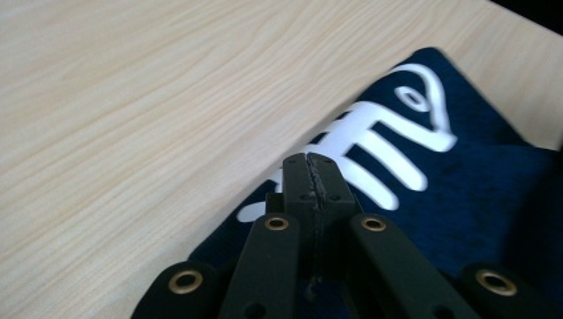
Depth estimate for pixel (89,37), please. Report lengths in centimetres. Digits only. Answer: 24.1
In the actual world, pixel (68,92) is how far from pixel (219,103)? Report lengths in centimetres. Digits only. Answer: 11.1
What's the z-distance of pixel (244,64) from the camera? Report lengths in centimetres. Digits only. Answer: 24.3
